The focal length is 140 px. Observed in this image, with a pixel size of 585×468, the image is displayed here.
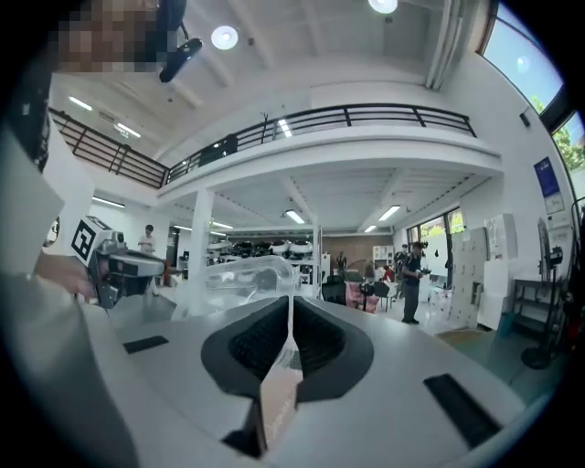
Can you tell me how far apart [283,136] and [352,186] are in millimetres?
1742

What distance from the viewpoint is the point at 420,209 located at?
11.916 ft

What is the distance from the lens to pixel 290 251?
5.855ft

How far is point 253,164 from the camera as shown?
203.2cm

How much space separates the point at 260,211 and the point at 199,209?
8.310ft

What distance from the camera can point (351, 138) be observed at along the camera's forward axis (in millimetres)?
1527

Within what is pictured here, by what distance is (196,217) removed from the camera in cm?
234.9

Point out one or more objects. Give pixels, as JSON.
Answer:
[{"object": "container", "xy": [242, 279]}]

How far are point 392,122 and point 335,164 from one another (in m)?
1.456

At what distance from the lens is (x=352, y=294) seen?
299.7 cm

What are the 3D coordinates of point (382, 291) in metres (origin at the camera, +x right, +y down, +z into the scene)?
(2.293, 1.530, 2.989)

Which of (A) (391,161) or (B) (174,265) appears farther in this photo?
(B) (174,265)

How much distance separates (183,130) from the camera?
3709 millimetres

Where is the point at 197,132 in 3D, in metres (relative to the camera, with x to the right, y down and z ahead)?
(-3.185, -3.343, 3.516)

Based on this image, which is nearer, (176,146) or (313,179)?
(313,179)

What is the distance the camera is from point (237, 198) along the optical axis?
3.666m

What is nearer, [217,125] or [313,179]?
[313,179]

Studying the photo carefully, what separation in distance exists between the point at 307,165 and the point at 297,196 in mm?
1381
